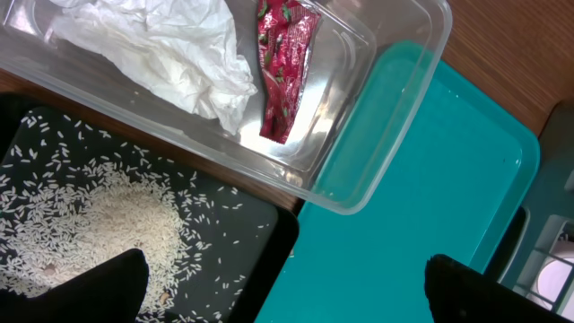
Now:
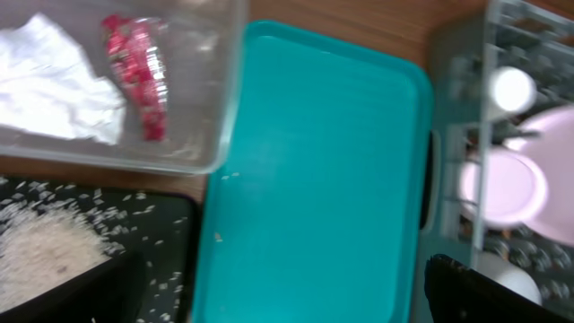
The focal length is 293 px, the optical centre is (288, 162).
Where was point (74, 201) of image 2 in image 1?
[168, 177]
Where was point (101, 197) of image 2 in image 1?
[194, 181]
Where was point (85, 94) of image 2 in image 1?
[223, 71]
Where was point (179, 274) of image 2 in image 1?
[243, 278]
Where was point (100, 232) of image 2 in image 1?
[183, 216]
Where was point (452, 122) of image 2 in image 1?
[557, 214]
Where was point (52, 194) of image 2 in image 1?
[149, 163]
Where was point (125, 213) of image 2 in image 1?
[212, 203]
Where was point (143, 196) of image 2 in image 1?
[235, 191]
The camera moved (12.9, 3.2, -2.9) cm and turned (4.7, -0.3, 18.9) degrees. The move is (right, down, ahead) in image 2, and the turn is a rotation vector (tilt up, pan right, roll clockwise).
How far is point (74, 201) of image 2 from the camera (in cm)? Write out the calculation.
Match in image 1: (168, 177)
Lens distortion: small
With the camera's turn undone = (168, 177) rotated by (-4.7, 0.3, -18.9) degrees = (184, 239)
Shift in x = 184 - 74 = 110 px
Pixels from centre = 184 - 288 = -104 px
Depth = (focal length * move right - pixels from centre * move ahead) / shift = (293 * 12.9 - (-104) * (-2.9)) / 110 = (3779.7 - 301.6) / 110 = 3478.1 / 110 = 31.6 cm
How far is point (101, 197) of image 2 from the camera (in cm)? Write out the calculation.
Match in image 1: (194, 181)
Lens distortion: small
With the camera's turn undone = (194, 181) rotated by (-4.7, 0.3, -18.9) degrees = (210, 234)
Shift in x = 210 - 101 = 109 px
Pixels from centre = 210 - 288 = -78 px
Depth = (focal length * move right - pixels from centre * move ahead) / shift = (293 * 12.9 - (-78) * (-2.9)) / 109 = (3779.7 - 226.2) / 109 = 3553.5 / 109 = 32.6 cm
